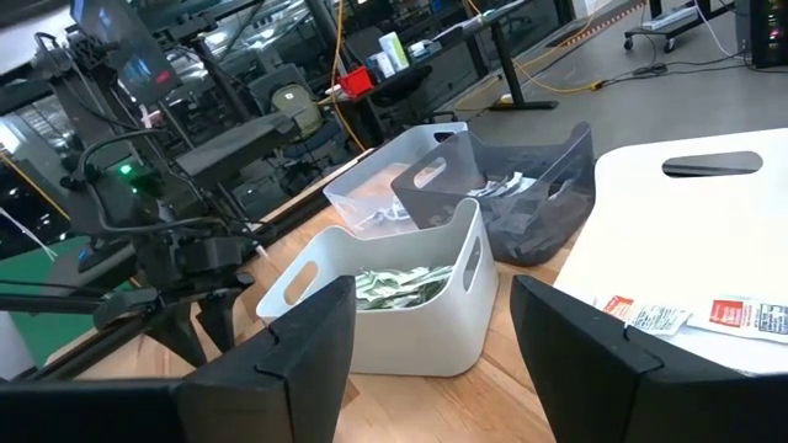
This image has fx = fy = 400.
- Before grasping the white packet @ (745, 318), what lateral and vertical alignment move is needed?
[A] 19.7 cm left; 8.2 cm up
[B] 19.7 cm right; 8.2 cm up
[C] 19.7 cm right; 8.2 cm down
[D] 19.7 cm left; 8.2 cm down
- C
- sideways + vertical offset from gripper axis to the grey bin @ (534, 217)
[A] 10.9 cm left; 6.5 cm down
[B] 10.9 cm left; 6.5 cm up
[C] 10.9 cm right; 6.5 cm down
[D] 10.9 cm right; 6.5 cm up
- C
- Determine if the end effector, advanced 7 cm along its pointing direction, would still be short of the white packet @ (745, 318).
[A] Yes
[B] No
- A
